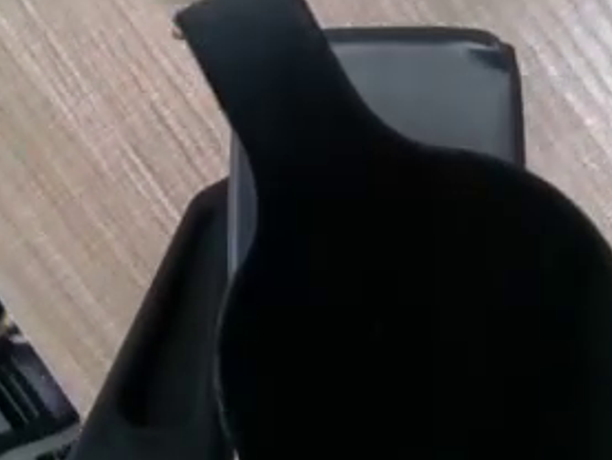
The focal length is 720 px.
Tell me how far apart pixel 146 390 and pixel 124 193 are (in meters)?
0.134

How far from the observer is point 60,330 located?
0.727ft

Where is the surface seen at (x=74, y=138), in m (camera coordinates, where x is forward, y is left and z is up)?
(0.215, 0.070, 0.028)

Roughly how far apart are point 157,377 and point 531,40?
0.464 feet

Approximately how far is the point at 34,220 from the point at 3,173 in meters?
0.018

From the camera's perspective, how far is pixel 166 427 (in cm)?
8.2

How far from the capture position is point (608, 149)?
0.185 m

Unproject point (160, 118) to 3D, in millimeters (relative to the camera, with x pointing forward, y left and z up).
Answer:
(208, 42, 32)

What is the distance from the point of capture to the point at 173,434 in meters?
0.081

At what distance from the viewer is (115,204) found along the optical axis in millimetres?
214

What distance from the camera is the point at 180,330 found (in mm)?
94

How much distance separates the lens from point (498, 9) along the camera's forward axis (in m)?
0.188

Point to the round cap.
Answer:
(414,366)

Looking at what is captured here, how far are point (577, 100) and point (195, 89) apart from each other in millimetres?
103

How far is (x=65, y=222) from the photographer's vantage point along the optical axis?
21.8 cm
